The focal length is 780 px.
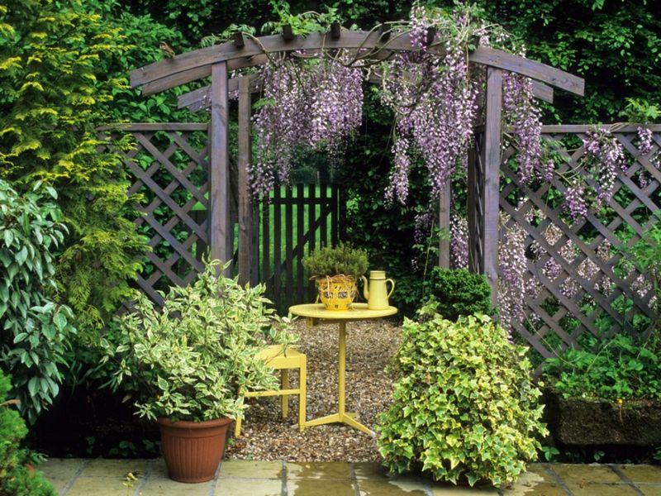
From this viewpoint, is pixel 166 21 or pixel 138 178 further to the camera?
pixel 166 21

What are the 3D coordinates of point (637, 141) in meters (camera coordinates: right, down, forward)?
(1.96, -0.68, 4.98)

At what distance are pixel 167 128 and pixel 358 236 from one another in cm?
411

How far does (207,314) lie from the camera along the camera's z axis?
13.1ft

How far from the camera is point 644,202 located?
4738 millimetres

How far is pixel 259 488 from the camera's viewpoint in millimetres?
3883

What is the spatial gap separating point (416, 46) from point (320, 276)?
148 centimetres

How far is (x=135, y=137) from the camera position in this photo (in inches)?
181

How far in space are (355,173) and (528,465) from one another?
15.2ft

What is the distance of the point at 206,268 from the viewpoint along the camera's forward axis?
4.41 m

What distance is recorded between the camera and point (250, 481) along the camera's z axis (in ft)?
13.1

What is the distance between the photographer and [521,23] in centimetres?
764

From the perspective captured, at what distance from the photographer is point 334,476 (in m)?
4.08

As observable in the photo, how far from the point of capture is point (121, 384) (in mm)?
4383

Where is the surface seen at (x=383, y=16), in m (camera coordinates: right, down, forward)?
(0.58, -2.51, 8.42)

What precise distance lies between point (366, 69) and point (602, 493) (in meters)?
3.24

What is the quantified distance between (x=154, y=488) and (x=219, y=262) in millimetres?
1248

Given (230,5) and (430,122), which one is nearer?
(430,122)

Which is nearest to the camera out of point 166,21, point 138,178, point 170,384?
point 170,384

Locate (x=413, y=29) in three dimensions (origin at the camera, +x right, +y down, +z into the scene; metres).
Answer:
(0.48, -1.27, 4.53)

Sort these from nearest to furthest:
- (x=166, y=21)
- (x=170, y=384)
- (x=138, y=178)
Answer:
(x=170, y=384) → (x=138, y=178) → (x=166, y=21)

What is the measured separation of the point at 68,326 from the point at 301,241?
203 inches

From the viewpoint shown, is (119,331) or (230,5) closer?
(119,331)
